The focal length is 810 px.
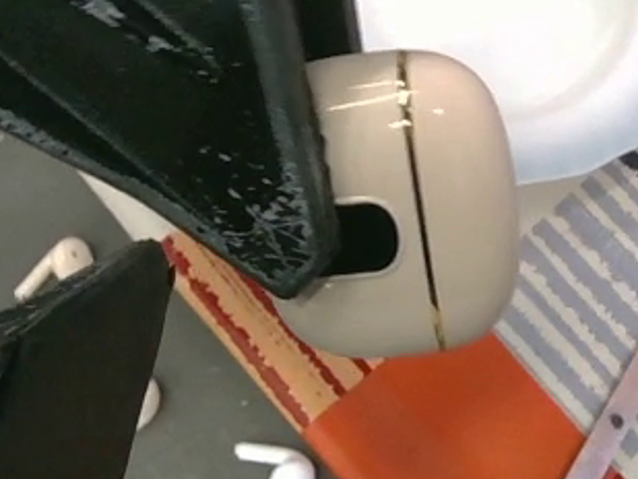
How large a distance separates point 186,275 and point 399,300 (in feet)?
0.67

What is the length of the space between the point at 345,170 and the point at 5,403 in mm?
56

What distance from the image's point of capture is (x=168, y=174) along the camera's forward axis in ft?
0.41

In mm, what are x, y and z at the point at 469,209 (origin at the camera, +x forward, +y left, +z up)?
(127, -24, 5)

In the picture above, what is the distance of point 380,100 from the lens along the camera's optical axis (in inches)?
4.87

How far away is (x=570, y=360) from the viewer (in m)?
0.32

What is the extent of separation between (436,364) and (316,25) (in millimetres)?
205

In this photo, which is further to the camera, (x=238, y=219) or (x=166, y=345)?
(x=166, y=345)

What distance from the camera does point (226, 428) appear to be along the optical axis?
322mm

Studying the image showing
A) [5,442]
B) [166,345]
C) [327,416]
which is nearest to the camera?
[5,442]

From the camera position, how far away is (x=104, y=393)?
0.419 feet

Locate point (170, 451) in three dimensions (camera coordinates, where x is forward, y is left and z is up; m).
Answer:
(0.321, 0.054, -0.078)

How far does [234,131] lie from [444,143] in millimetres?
32

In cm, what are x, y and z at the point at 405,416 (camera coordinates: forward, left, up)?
(31.5, -3.4, -6.6)

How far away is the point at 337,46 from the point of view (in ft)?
0.47

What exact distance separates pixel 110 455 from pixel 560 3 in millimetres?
303

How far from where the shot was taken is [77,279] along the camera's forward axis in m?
0.13

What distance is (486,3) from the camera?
0.36 m

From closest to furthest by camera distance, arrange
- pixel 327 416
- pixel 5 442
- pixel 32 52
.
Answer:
1. pixel 5 442
2. pixel 32 52
3. pixel 327 416

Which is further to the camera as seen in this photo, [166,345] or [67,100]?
[166,345]

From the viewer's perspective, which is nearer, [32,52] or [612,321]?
[32,52]

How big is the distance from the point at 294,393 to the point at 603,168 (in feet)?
0.54

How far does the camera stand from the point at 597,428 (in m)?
0.31
